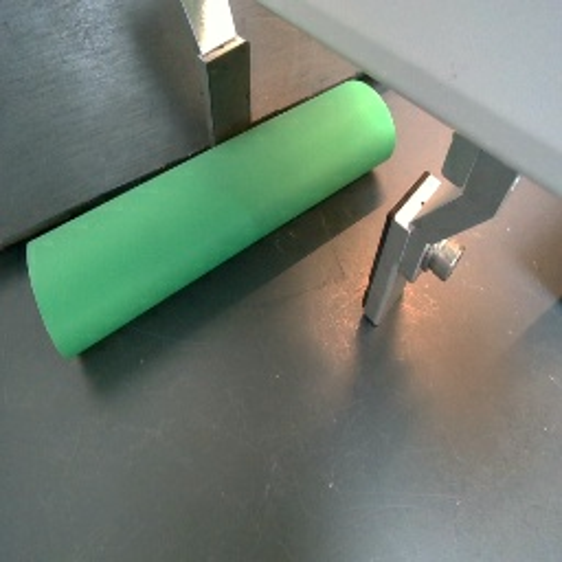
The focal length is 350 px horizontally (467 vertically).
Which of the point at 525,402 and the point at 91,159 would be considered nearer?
the point at 525,402

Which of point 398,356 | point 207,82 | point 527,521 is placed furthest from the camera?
point 207,82

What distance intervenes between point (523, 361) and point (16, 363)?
0.608 ft

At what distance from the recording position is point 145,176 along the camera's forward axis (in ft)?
0.548

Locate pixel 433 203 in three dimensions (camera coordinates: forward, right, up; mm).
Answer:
(103, 48, 18)

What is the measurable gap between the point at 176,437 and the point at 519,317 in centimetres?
12.9

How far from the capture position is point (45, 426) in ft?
0.378

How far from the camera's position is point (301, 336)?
0.423ft

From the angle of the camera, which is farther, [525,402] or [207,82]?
[207,82]

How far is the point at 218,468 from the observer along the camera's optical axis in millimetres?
106

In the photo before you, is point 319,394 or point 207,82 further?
point 207,82

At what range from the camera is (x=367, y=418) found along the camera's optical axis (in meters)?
0.112

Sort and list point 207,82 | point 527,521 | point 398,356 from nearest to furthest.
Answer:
point 527,521
point 398,356
point 207,82

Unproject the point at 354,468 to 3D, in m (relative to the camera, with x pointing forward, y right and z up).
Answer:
(0.104, 0.024, -0.042)

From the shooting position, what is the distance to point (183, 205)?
0.415 feet

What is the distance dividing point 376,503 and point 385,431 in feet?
0.057

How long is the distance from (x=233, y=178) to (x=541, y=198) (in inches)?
5.69

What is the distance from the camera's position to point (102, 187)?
16.0cm

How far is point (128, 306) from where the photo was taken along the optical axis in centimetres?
12.2

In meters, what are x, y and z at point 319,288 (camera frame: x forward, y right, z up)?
(0.140, 0.018, -0.002)

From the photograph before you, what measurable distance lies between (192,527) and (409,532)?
0.061 m

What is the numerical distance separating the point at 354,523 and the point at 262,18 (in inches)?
7.31

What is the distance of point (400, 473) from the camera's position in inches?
4.06
